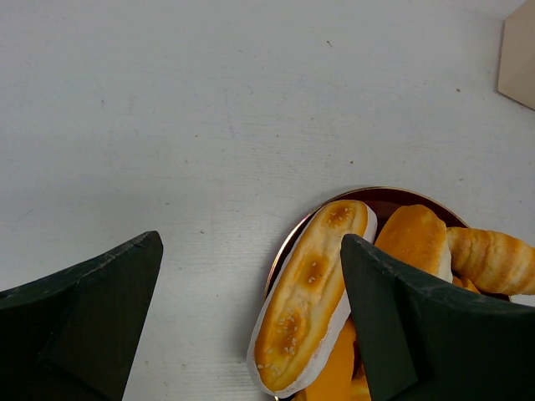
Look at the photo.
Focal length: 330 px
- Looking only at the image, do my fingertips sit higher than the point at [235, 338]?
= yes
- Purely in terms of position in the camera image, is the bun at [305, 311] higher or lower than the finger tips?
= lower
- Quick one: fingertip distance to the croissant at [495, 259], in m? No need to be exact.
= 0.33
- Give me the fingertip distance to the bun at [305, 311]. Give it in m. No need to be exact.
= 0.16
